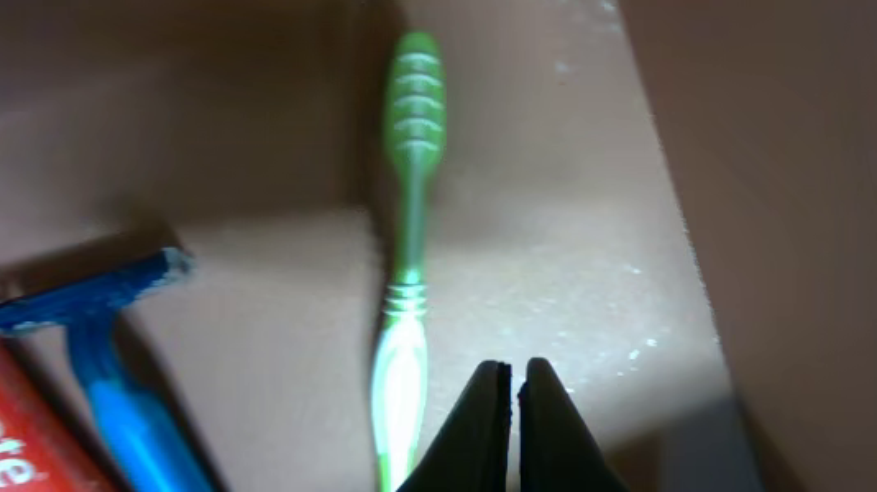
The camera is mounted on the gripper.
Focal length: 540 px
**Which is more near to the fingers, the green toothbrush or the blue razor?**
the green toothbrush

